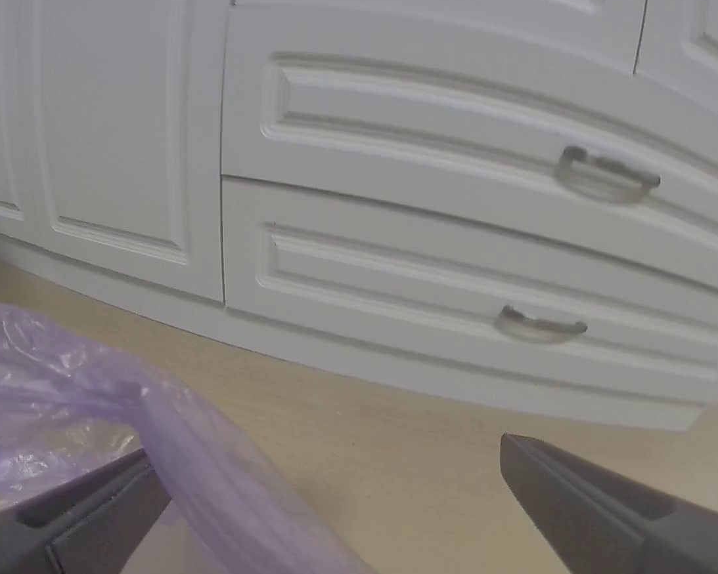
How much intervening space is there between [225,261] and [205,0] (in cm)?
30.2

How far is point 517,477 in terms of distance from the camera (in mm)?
86

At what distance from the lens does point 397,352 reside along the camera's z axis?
442mm

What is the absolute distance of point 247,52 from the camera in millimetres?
282

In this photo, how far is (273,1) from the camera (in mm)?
257

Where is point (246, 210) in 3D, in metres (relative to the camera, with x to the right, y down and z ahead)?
(-0.128, -0.087, 0.371)

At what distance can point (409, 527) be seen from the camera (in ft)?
1.00

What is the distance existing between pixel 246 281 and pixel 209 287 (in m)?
0.06

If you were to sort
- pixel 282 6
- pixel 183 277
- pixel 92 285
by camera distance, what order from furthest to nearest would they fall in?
pixel 92 285, pixel 183 277, pixel 282 6

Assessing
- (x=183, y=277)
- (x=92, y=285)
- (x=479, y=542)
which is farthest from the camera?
(x=92, y=285)

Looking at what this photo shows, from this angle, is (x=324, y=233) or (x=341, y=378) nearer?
(x=324, y=233)

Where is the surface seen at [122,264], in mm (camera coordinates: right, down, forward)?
(-359, -32, 447)

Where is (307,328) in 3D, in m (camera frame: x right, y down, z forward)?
(-0.069, 0.056, 0.449)

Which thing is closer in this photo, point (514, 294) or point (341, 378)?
point (514, 294)

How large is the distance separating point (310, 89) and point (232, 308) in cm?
30.3

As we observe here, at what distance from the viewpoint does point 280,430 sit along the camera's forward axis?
0.39 metres

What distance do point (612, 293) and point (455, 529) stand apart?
0.31 meters

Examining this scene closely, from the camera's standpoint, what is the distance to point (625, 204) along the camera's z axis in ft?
0.94

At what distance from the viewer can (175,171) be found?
1.187 feet

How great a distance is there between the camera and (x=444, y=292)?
1.236 ft

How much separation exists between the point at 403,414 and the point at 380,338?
0.11 meters

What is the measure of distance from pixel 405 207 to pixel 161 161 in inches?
11.64
